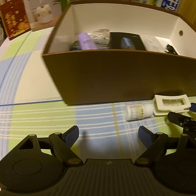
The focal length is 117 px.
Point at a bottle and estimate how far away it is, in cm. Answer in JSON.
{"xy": [137, 112], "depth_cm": 18.7}
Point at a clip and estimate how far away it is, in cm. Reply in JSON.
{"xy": [171, 104], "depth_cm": 21.0}
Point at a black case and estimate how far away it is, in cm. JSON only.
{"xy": [127, 41], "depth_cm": 23.8}
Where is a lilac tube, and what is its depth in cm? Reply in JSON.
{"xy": [87, 41], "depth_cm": 23.0}
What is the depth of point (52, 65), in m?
0.12
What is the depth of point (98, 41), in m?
0.26
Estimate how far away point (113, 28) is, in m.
0.31
